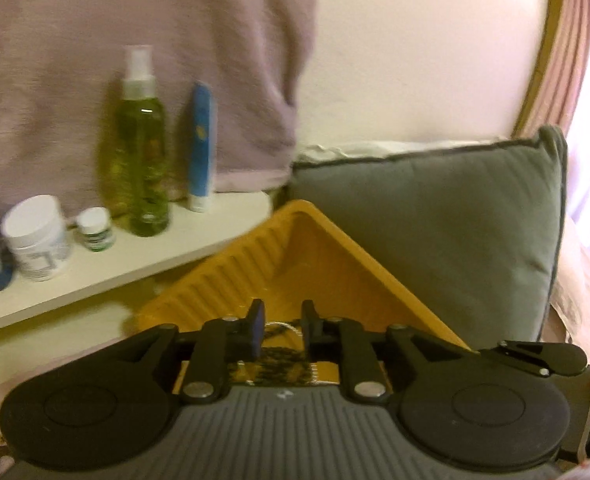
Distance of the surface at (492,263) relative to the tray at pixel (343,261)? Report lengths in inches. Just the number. 6.6
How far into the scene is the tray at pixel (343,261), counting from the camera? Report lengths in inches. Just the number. 10.6
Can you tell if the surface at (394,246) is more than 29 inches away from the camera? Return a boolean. False
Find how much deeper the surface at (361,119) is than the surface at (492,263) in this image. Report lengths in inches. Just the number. 9.5
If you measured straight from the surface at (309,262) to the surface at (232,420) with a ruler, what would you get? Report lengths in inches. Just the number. 10.6
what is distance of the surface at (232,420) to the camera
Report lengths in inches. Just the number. 2.0
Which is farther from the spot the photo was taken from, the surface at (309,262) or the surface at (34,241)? surface at (309,262)
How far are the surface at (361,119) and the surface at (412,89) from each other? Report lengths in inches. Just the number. 6.9
